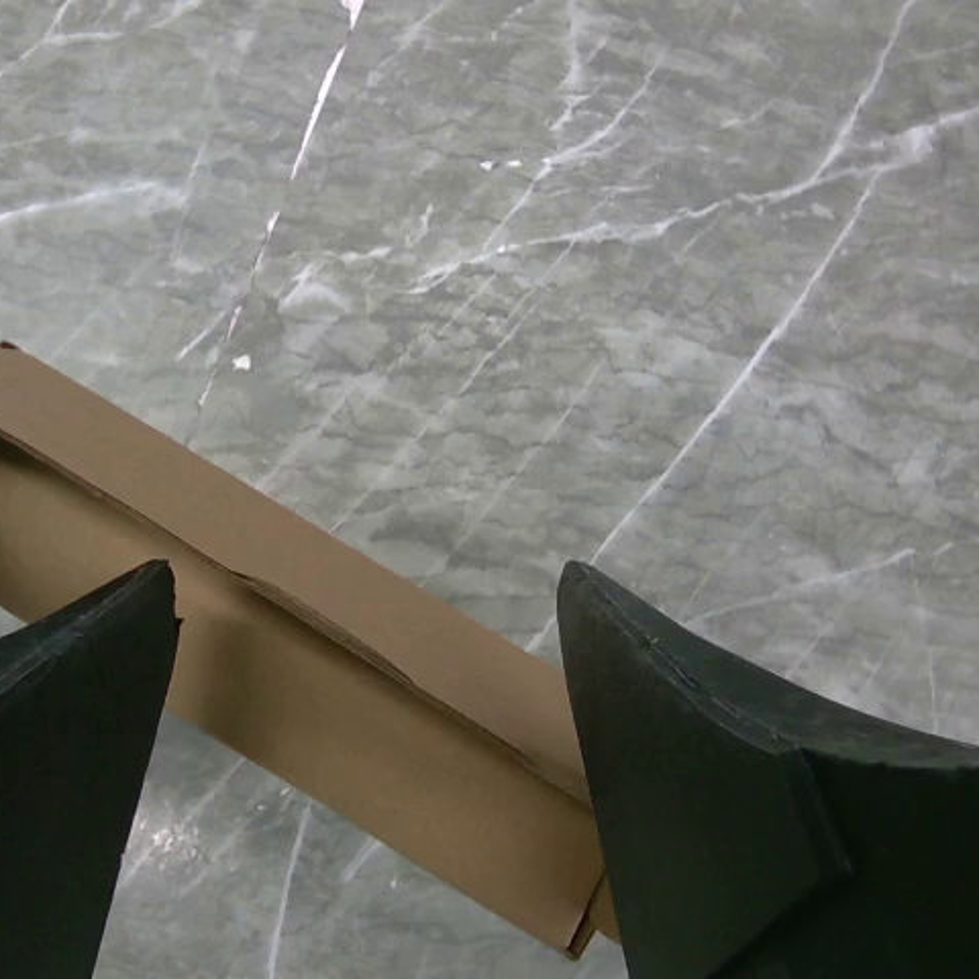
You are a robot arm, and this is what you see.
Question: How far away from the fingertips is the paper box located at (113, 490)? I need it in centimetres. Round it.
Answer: 5 centimetres

